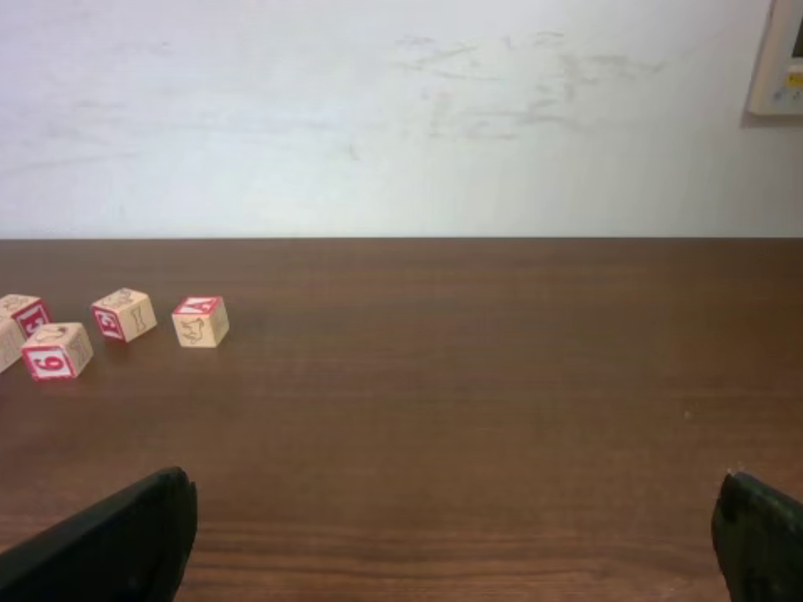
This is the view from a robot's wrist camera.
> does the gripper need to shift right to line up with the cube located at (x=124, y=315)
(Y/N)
N
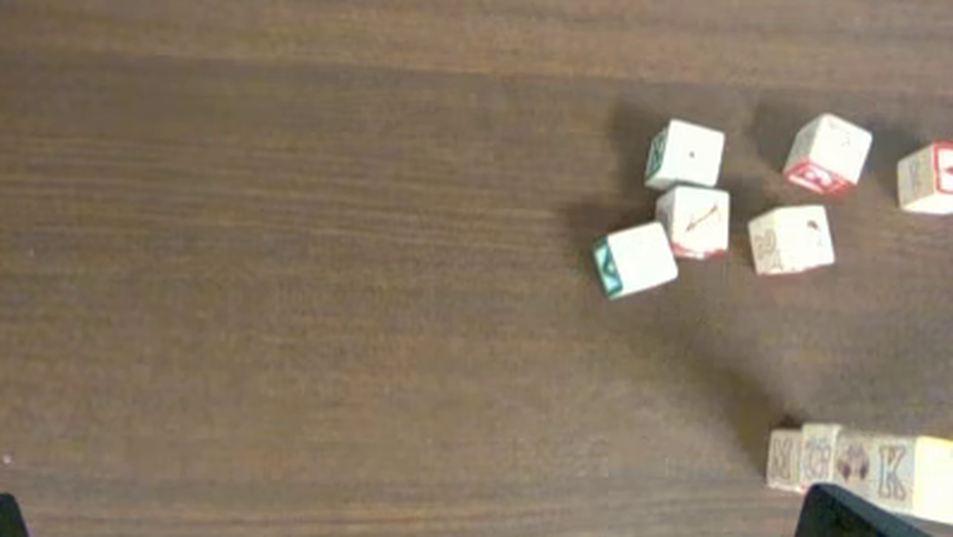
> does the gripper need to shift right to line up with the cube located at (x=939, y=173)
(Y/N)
Y
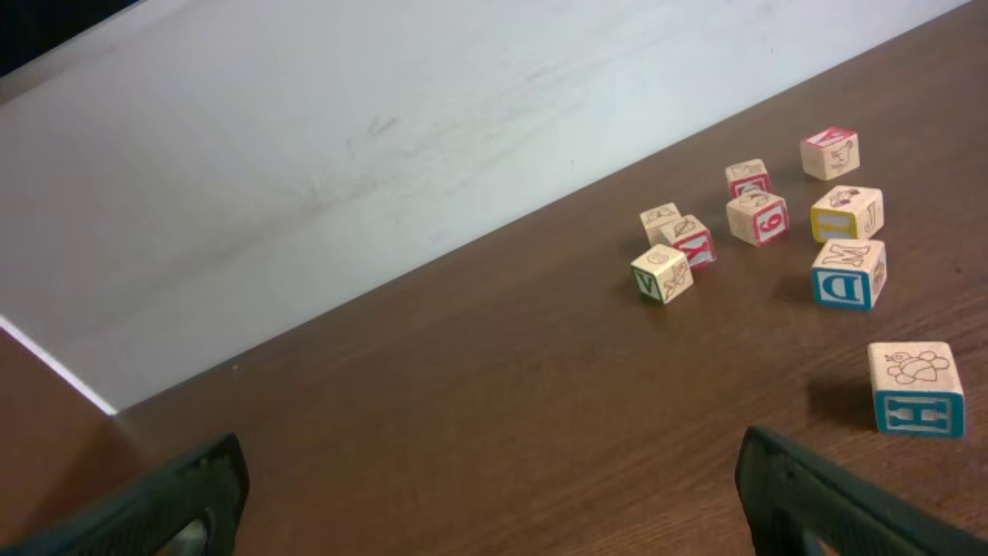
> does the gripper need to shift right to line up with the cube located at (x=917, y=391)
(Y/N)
Y
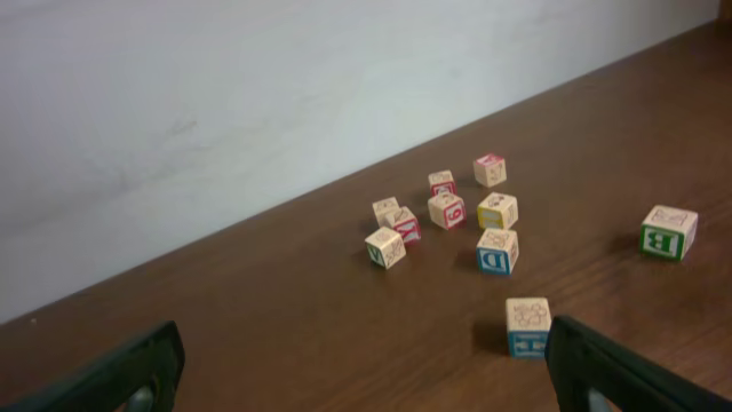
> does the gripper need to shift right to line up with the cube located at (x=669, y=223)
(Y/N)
Y
